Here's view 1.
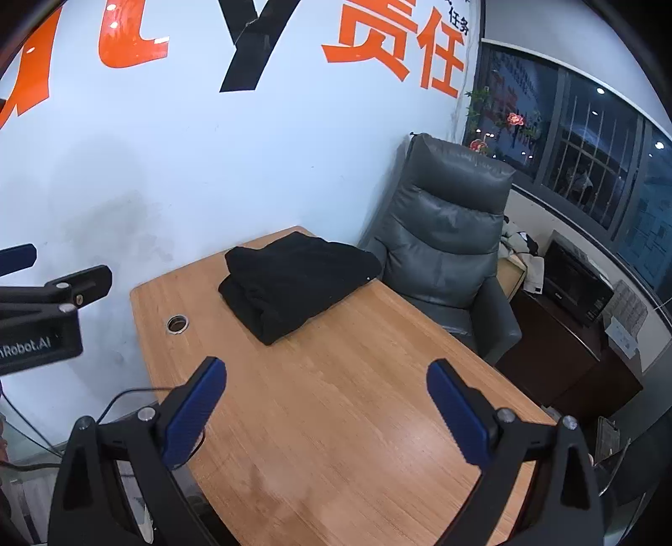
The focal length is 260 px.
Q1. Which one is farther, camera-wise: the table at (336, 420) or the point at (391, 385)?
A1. The point at (391, 385)

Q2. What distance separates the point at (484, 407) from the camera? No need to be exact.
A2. 71 millimetres

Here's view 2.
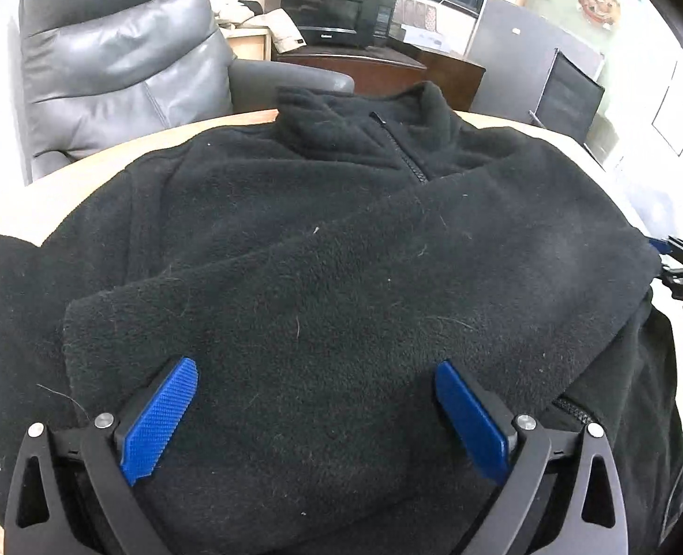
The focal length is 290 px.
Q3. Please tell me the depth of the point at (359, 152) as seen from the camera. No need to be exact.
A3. 199 millimetres

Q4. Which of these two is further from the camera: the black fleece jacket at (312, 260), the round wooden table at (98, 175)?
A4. The round wooden table

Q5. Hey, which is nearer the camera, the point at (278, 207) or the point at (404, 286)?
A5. The point at (404, 286)

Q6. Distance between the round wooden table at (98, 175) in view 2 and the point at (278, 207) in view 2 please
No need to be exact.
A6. 179 millimetres

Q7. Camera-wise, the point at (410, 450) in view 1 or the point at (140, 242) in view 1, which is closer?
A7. The point at (410, 450) in view 1

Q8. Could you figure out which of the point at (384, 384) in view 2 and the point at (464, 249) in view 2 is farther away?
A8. The point at (464, 249) in view 2

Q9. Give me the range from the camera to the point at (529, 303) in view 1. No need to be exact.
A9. 1063 millimetres

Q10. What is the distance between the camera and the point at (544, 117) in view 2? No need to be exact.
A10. 915 millimetres

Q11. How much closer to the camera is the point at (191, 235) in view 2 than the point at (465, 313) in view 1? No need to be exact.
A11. 979 millimetres

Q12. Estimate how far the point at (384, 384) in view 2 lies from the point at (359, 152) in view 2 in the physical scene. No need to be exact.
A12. 162 millimetres

